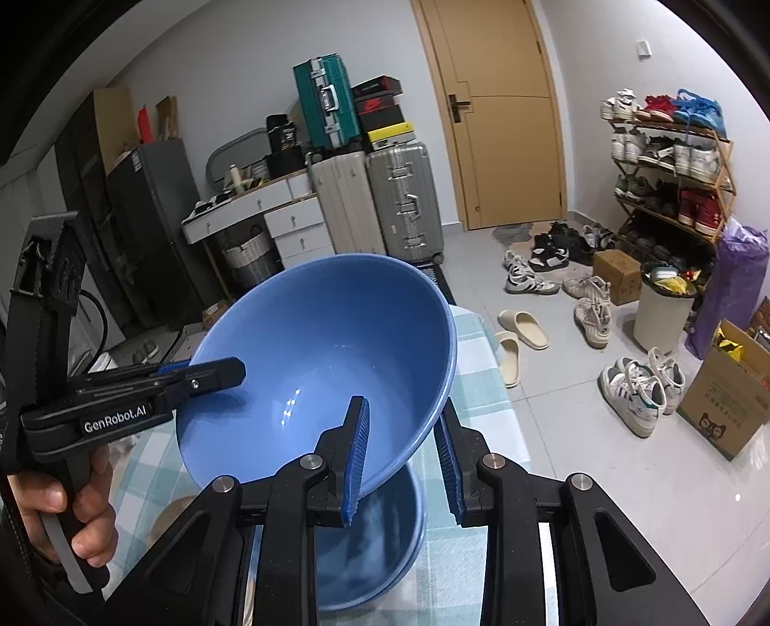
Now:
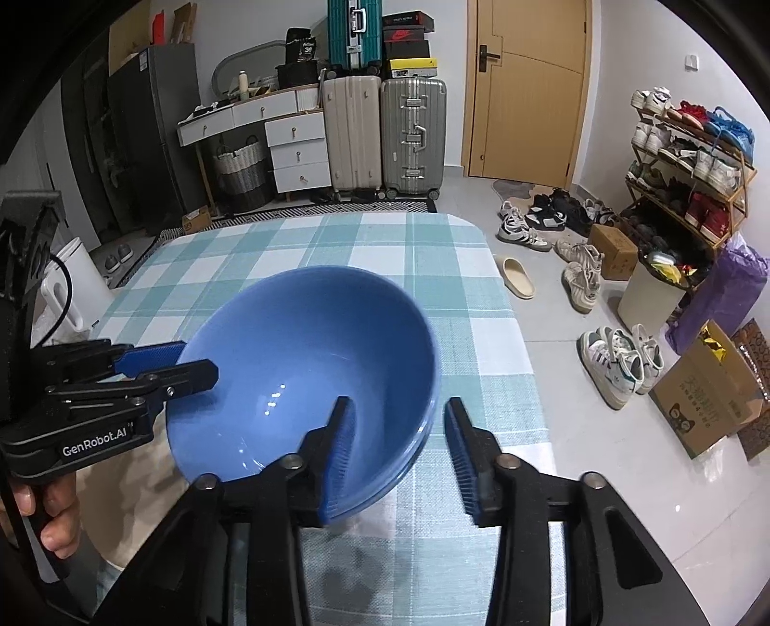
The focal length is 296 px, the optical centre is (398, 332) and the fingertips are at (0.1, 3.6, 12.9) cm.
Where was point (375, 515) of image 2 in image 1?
[398, 594]
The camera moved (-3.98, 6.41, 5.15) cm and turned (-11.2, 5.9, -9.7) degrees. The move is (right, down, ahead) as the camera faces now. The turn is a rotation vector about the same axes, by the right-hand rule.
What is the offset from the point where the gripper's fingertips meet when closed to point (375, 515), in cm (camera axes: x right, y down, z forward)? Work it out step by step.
Same point in image 1: (398, 594)
Lens distortion: too large to triangulate
Depth by eye ≈ 18.4 cm
Right of the camera ≈ -1.7 cm
Down from the camera ≈ 13.2 cm
Offset = (right, down, depth) − fingertips = (-1.7, 13.2, 18.4) − (0.1, 3.6, 12.9) = (-1.8, 9.6, 5.5) cm
Between the fingers? no
